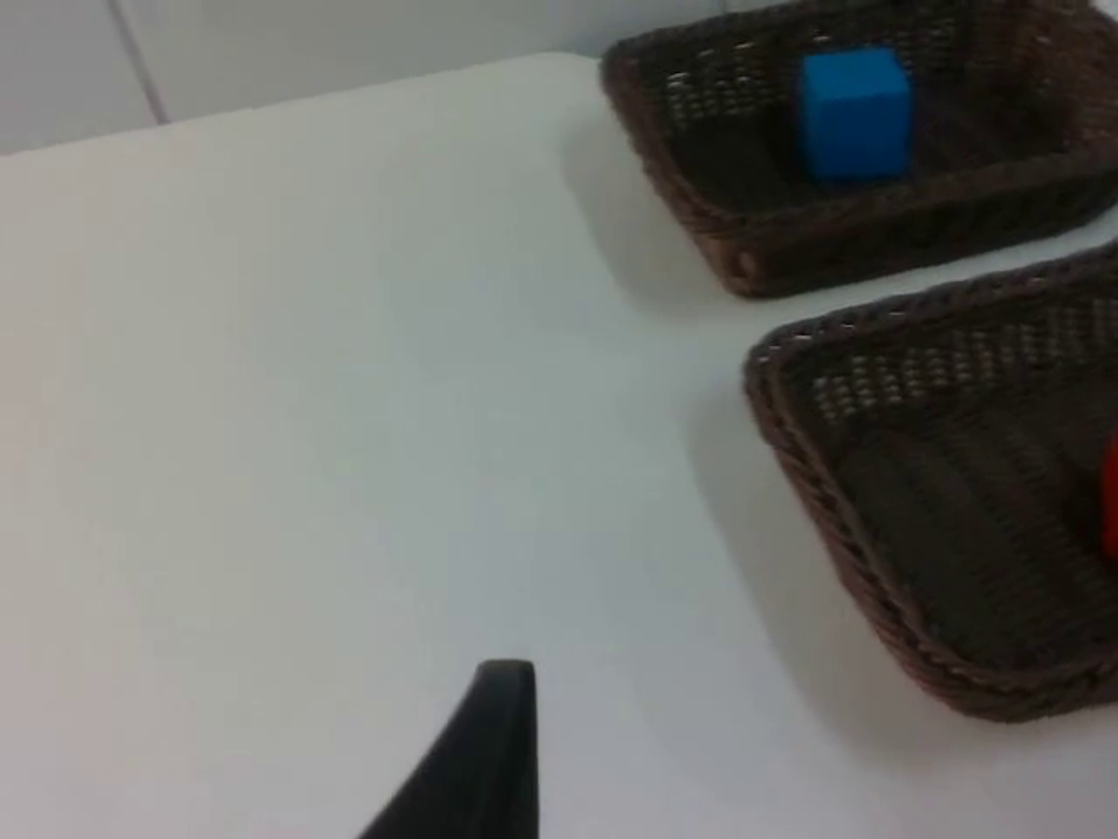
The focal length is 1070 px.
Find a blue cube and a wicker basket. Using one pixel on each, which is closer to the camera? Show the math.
Blue cube: pixel (856, 95), depth: about 57.1 cm
Wicker basket: pixel (940, 420), depth: about 50.0 cm
Depths: 50.0 < 57.1
Answer: wicker basket
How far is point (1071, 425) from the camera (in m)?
0.494
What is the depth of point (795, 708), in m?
0.424
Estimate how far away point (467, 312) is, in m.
0.585
